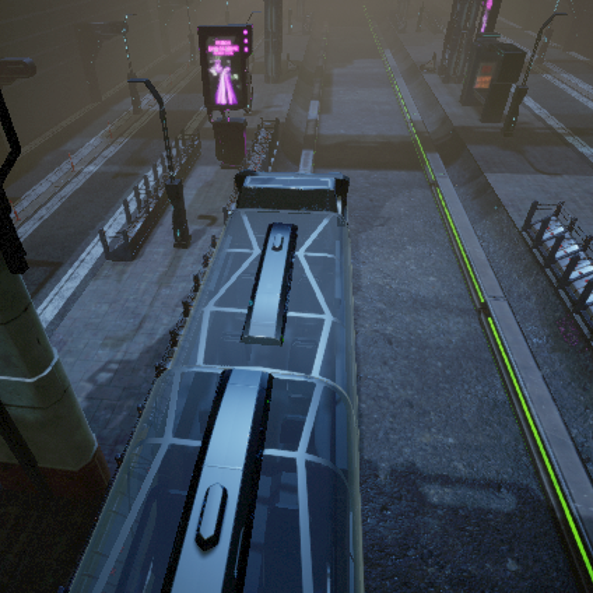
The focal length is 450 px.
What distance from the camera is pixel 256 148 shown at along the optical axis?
894 inches

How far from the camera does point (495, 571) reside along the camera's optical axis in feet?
30.1

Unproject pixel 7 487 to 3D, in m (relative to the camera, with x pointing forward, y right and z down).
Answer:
(8.47, -5.95, 3.93)

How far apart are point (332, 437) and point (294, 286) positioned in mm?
4178

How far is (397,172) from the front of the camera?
25.1 metres

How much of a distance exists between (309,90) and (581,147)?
21359 millimetres

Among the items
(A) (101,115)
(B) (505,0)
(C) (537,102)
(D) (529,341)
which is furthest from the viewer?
(B) (505,0)

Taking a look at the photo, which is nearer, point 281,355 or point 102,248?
point 281,355

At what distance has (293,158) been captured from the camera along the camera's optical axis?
26010 mm

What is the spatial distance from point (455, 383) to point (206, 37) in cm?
1689

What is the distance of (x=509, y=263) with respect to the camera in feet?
57.2

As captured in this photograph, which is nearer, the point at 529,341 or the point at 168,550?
the point at 168,550

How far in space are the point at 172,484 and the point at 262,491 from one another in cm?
148

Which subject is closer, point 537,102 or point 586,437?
point 586,437

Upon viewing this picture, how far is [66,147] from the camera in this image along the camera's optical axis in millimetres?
24682

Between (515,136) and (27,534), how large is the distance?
2854cm

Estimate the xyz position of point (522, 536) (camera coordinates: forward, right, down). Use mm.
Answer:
(9784, 4680, 5062)

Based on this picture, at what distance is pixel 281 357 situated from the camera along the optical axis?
8.45 meters

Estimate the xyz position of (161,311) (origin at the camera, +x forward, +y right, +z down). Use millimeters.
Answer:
(13460, -4218, 472)

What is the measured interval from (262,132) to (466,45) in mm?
19117

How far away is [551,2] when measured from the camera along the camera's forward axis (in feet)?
165

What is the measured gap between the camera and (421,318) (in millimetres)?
15384

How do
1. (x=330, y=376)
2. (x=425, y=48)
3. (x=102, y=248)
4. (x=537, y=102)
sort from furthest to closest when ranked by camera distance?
1. (x=425, y=48)
2. (x=537, y=102)
3. (x=102, y=248)
4. (x=330, y=376)
